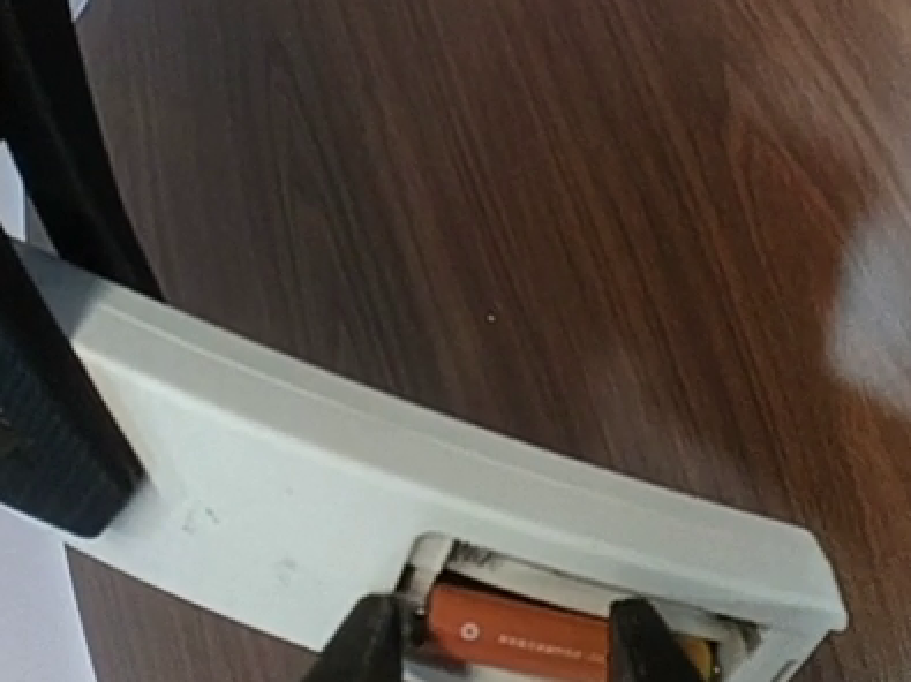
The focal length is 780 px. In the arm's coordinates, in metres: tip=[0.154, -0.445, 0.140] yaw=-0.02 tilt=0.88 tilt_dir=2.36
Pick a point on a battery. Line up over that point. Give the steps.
Battery: pixel (517, 637)
Spot straight below the gripper: (503, 632)
Offset right in the image ≈ 0.003 m
Offset up in the image ≈ 0.000 m
Image right, in the arm's axes = (cos(yaw), sin(yaw)) = (cos(-0.02), sin(-0.02)) = (1.000, -0.020)
Image up, in the arm's axes = (-sin(yaw), cos(yaw)) = (0.020, 1.000)
Move = offset right · image right + offset up · image up = 0.003 · (1.000, -0.020) + 0.000 · (0.020, 1.000) = (0.003, 0.000) m
Target = tip + move = (0.154, -0.445) + (0.003, 0.000) = (0.157, -0.445) m
Length of the move = √(0.003² + 0.000²) = 0.003 m
Lined up to begin with (within 0.02 m)? 0.003 < 0.02, so yes
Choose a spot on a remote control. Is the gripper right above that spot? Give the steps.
Remote control: pixel (314, 461)
Spot straight below the gripper: (503, 632)
Offset right in the image ≈ -0.009 m
Offset up in the image ≈ 0.025 m
Image right, in the arm's axes = (cos(yaw), sin(yaw)) = (cos(-0.02), sin(-0.02)) = (1.000, -0.020)
Image up, in the arm's axes = (-sin(yaw), cos(yaw)) = (0.020, 1.000)
Move = offset right · image right + offset up · image up = -0.009 · (1.000, -0.020) + 0.025 · (0.020, 1.000) = (-0.008, 0.025) m
Target = tip + move = (0.154, -0.445) + (-0.008, 0.025) = (0.146, -0.420) m
Length of the move = √((-0.008)² + 0.025²) = 0.026 m
Lined up (within 0.02 m)? 0.026 ≥ 0.02, so no
